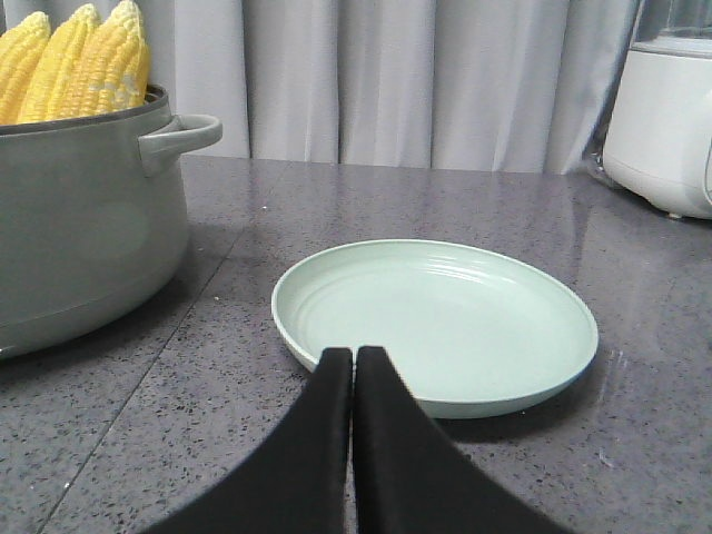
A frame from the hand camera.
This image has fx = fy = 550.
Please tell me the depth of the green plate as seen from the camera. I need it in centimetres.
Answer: 36.4
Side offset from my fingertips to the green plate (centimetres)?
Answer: right: 6.3
